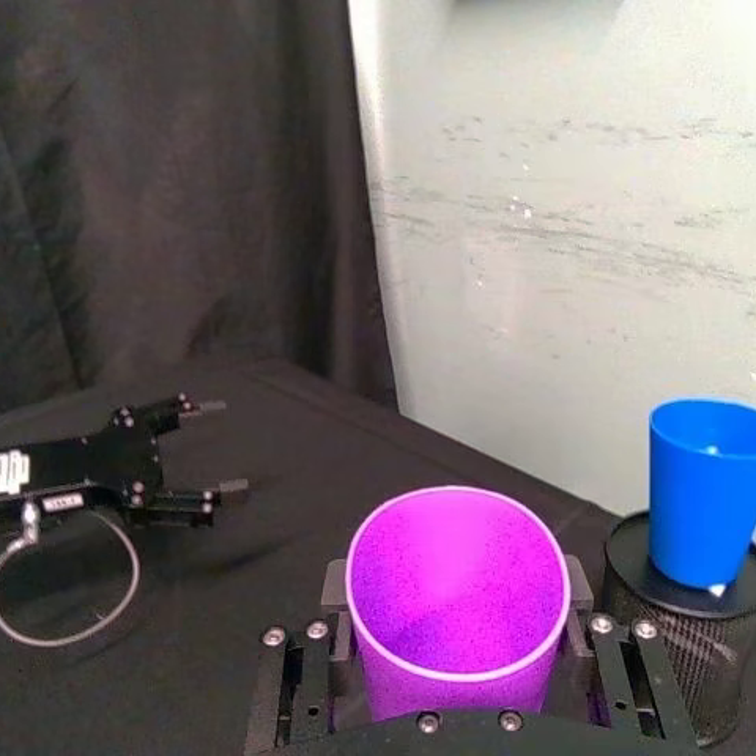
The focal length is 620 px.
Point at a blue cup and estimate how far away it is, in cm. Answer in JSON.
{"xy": [736, 440], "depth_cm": 32.1}
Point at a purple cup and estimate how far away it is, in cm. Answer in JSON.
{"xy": [457, 574], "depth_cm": 16.9}
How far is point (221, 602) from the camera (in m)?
0.444
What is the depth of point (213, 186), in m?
0.832
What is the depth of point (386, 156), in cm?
100.4
